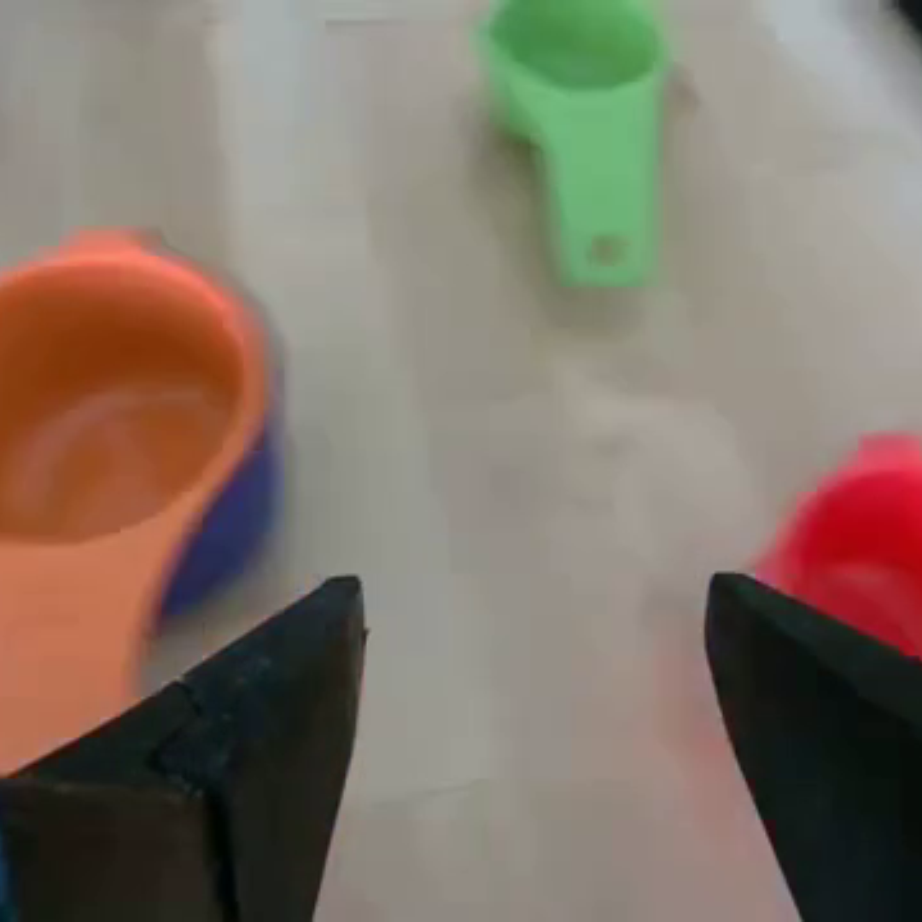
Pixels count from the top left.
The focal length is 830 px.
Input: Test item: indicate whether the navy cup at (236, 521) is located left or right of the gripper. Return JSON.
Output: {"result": "left"}
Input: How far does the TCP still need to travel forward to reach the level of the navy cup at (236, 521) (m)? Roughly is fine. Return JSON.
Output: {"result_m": 0.09}
